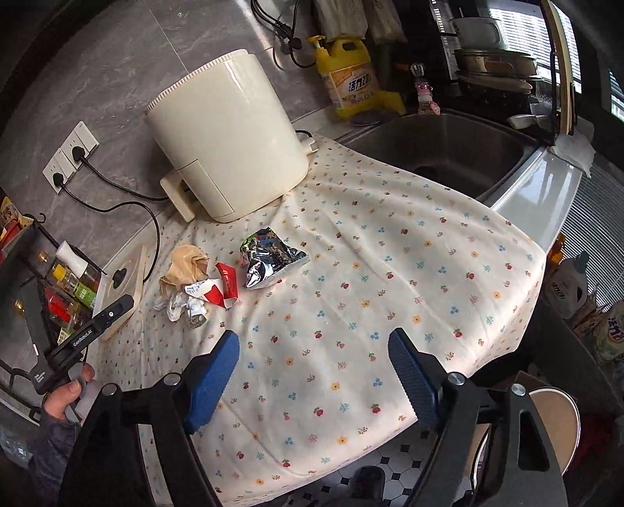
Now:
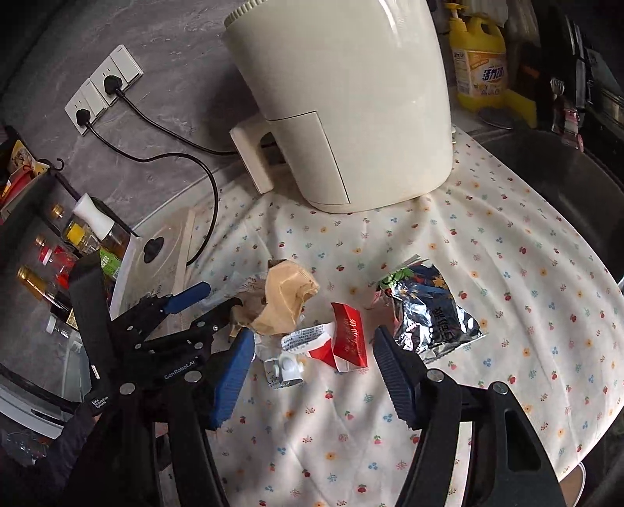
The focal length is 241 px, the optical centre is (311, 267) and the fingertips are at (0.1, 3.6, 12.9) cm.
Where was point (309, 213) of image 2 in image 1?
[215, 226]
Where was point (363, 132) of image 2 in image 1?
[232, 165]
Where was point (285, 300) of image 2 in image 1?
[187, 266]
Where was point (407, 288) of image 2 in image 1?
[255, 245]
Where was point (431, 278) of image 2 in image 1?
[267, 234]
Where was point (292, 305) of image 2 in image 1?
[191, 268]
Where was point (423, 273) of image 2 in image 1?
[263, 233]
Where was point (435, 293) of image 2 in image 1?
[271, 242]
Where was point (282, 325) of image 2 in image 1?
[185, 279]
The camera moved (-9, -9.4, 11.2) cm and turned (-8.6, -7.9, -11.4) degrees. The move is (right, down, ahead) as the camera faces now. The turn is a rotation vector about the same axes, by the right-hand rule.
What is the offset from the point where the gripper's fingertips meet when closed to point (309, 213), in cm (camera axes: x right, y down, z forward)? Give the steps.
In image 1: (215, 226)
Lens distortion: too large to triangulate
Depth by eye ≈ 28.9 cm
Right of the camera = (x − centre x) × depth / focal length = (309 − 311) × 28.9 / 241 = -0.2 cm
Down from the camera = (y − centre y) × depth / focal length = (213 − 267) × 28.9 / 241 = -6.5 cm
Offset = (right, down, depth) − fingertips = (-0.2, -6.5, 28.9) − (0.1, 3.6, 12.9) = (-0.3, -10.1, 16.0) cm
Would the fingertips close on that exact spot? no
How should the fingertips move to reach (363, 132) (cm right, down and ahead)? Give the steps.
In image 1: (232, 165)
Lens distortion: too large to triangulate
Depth by eye ≈ 18.4 cm
Right of the camera ≈ 4.6 cm
Down from the camera ≈ -11.8 cm
Offset = (right, down, depth) − fingertips = (4.6, -11.8, 18.4) − (0.1, 3.6, 12.9) = (4.5, -15.4, 5.5) cm
Would the fingertips close on that exact spot? no
